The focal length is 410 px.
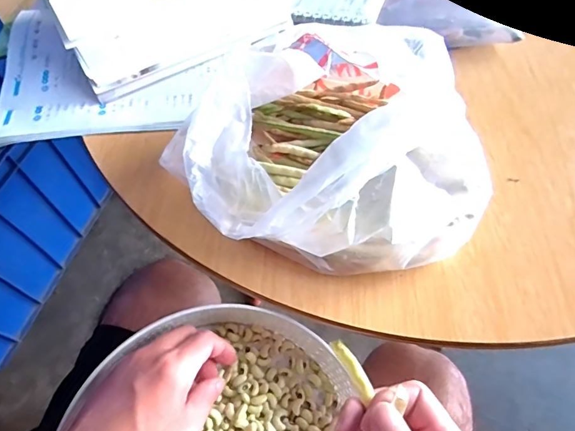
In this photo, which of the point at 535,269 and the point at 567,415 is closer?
the point at 535,269

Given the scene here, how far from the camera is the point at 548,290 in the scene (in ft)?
1.144

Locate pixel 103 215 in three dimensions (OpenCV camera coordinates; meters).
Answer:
(-0.459, -0.001, 1.016)

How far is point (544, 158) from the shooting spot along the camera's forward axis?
42.9 cm

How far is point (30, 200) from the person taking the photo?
31.41 inches

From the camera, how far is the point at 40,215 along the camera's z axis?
83.5 centimetres

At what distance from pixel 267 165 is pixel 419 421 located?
0.820ft

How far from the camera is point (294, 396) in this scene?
365 mm

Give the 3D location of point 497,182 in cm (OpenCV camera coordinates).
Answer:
(21.2, -3.4, 41.0)

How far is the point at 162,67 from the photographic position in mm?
487

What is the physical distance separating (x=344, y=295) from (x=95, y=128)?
32.9 cm

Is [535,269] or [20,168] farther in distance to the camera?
[20,168]

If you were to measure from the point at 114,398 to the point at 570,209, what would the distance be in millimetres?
428

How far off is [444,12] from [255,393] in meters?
0.528

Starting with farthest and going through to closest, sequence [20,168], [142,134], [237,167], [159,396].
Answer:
1. [20,168]
2. [142,134]
3. [237,167]
4. [159,396]

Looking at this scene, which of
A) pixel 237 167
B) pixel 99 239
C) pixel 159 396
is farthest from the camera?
pixel 99 239

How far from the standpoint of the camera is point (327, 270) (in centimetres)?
34.0

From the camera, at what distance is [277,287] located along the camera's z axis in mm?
346

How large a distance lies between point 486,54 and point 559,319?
356 millimetres

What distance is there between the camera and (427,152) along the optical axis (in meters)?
0.321

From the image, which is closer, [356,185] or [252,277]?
[356,185]

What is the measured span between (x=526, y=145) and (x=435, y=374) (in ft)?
0.861

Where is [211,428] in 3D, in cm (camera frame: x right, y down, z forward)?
(-6.2, 17.4, 33.3)
